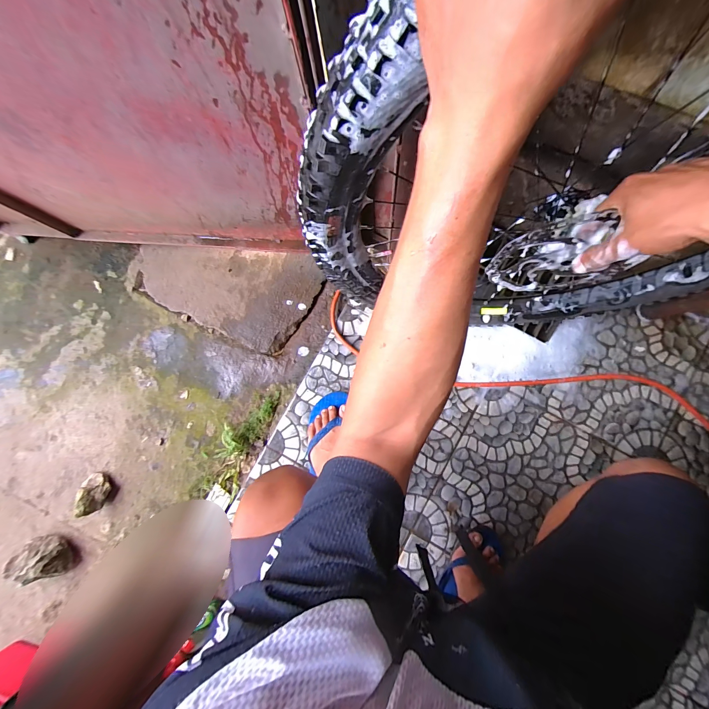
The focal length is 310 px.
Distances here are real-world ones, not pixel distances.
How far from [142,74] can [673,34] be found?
0.65m

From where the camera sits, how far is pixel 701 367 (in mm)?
717

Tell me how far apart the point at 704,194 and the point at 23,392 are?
123.7 centimetres

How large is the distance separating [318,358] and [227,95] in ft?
1.67

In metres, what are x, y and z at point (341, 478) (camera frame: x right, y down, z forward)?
(-0.010, 0.096, 0.239)

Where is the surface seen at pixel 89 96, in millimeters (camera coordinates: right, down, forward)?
(-318, -309, 370)

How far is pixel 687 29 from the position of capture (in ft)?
1.25

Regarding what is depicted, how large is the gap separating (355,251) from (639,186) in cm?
31.3

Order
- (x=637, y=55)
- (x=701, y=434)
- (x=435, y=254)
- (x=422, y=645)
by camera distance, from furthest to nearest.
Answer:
(x=701, y=434), (x=637, y=55), (x=422, y=645), (x=435, y=254)

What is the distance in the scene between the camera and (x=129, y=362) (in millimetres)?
804

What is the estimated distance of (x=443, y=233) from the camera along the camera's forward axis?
185mm

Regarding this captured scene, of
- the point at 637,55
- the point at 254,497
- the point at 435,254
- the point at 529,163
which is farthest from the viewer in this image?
the point at 529,163

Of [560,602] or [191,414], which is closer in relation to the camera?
[560,602]

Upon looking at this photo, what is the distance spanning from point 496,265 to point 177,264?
76.5 cm

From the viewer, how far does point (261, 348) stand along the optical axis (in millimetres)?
790

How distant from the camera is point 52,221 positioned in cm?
69.8

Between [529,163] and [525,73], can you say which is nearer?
[525,73]

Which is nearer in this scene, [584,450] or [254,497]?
[254,497]

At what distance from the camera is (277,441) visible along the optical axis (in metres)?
0.73

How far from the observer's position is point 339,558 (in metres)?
0.21

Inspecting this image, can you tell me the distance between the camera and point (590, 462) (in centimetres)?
70.9

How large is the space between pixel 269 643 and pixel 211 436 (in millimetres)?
677

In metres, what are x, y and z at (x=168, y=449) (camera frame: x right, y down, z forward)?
(-0.475, 0.242, 0.787)
